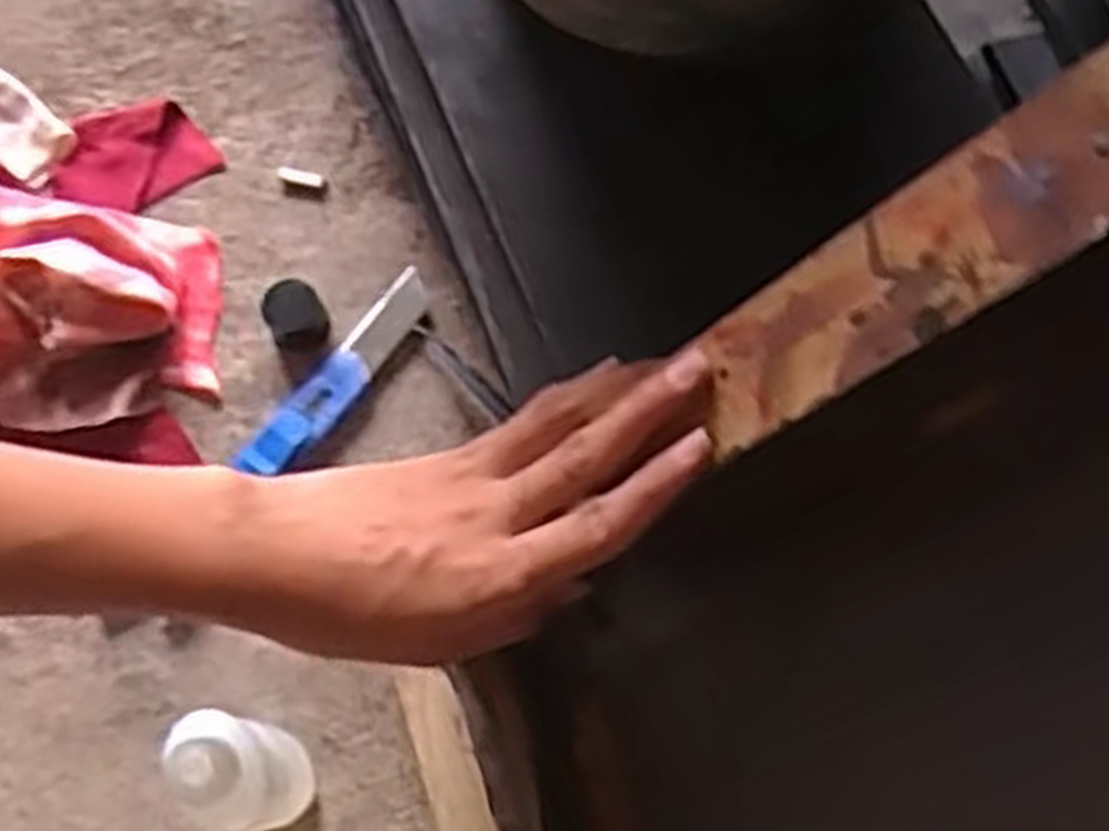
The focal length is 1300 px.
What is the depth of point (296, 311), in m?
0.522
